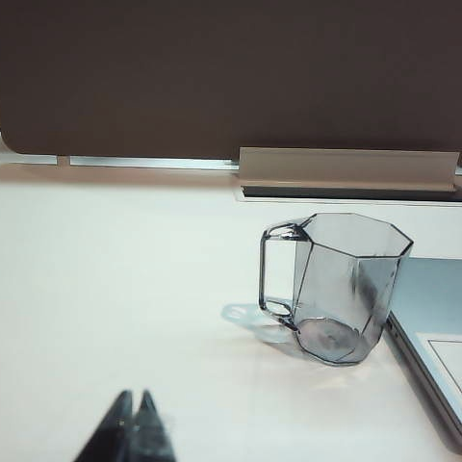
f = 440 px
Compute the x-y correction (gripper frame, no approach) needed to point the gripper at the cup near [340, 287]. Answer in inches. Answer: right 4.9 inches, then down 4.3 inches
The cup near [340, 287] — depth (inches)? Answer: about 12.4 inches
